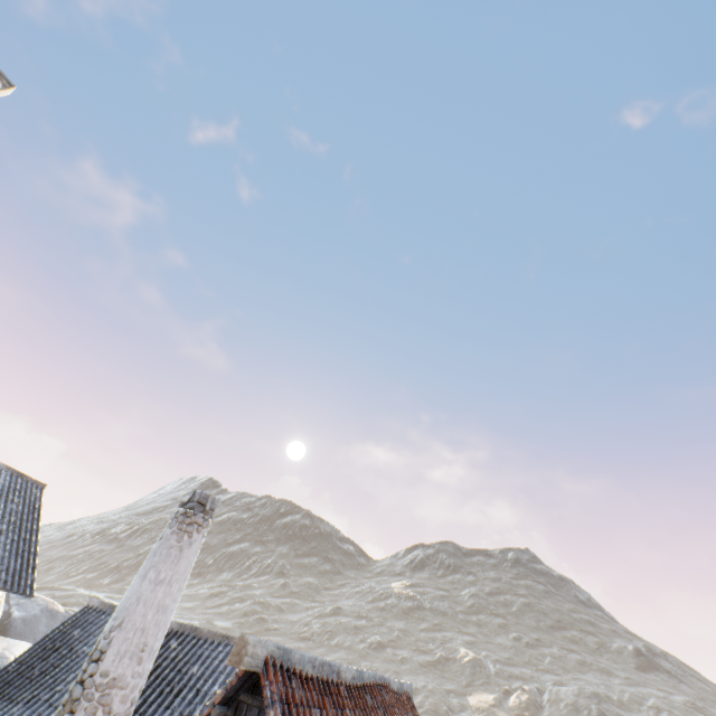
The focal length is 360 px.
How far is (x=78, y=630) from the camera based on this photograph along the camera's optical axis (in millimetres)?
8859

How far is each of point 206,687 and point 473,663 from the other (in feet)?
195

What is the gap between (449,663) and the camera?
50.5m

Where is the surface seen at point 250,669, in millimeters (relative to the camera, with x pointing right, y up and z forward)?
(-1336, -3855, 4430)

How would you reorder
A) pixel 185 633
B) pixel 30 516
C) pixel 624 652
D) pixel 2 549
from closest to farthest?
pixel 185 633 → pixel 2 549 → pixel 30 516 → pixel 624 652

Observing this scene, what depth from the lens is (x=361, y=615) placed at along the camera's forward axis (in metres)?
63.8

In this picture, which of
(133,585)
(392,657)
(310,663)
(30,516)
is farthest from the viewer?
(392,657)

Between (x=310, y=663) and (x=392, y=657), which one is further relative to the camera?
(x=392, y=657)

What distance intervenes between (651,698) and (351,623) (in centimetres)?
4200

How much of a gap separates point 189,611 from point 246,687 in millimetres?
70099

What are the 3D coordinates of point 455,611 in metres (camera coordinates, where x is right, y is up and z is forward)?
(19.53, -50.56, 71.44)

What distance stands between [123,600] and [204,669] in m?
2.79

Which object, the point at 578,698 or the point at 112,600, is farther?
the point at 112,600

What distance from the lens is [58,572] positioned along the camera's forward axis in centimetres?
7888

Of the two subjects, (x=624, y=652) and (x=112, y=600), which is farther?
(x=624, y=652)

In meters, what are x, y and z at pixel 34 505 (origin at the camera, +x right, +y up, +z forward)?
(-11.14, -5.06, 12.31)

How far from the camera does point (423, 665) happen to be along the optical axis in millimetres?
49156

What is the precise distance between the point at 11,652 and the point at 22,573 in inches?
791

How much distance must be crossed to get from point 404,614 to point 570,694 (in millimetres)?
29589

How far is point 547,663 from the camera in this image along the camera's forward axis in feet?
182

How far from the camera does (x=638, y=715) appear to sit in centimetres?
4344

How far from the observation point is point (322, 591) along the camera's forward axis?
77.7 meters

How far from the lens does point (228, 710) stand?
15.3ft
